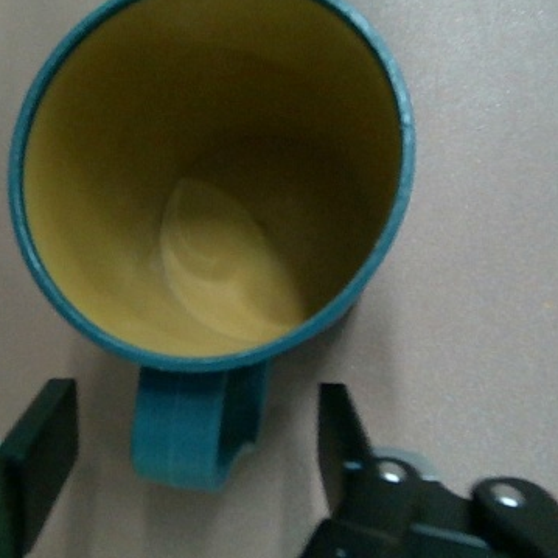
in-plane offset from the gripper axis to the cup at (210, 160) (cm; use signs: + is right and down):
(0.2, -7.2)
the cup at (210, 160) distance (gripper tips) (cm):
9.4
